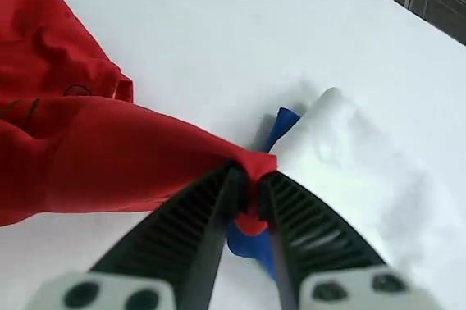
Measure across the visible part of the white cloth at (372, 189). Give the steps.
Physical size ~ 16.1 cm
Endpoints: (299, 121), (450, 260)
Size in the image = sqrt((450 - 299)**2 + (260 - 121)**2) = 205 px
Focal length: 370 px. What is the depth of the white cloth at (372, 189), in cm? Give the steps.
Distance = focal length * physical size / size in the image = 370 * 16.1 / 205 = 29.1 cm
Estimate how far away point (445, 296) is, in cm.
33.6
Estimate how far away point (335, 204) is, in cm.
26.0
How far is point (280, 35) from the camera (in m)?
0.349
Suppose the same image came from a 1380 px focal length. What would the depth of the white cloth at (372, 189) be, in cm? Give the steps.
Distance = focal length * physical size / size in the image = 1380 * 16.1 / 205 = 108.4 cm
